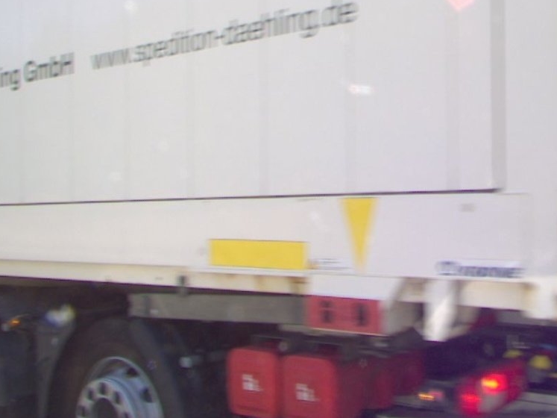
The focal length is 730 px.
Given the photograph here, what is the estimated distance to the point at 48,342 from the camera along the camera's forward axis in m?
3.80

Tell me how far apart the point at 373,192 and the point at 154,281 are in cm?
124

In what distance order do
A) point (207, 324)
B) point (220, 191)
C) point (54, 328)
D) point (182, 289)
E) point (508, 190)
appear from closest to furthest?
point (508, 190) → point (220, 191) → point (182, 289) → point (207, 324) → point (54, 328)

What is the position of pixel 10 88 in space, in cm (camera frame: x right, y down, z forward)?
(-127, -56, 392)

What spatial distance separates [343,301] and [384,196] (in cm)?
42

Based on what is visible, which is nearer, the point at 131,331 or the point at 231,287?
the point at 231,287

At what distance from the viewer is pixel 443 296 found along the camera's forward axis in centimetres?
225

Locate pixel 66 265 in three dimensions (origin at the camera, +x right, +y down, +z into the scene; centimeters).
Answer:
(-94, 25, 363)

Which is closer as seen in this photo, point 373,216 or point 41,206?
point 373,216

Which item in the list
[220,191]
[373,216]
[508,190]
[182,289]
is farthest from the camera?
[182,289]

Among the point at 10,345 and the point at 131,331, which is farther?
the point at 10,345

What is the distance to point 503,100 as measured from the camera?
2.12 meters

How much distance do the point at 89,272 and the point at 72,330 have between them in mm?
287

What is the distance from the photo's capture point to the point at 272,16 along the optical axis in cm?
276

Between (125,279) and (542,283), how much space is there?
2004 millimetres

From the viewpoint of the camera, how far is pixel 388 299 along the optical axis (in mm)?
2452

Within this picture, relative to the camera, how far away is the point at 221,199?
2939mm

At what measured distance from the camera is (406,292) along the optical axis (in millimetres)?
2390

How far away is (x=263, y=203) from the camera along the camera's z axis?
277 centimetres

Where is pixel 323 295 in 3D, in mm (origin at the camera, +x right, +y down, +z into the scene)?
(169, 302, 2662)

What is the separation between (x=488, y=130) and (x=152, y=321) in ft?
7.35

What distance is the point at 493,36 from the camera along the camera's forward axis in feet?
7.04

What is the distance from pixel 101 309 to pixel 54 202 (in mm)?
638
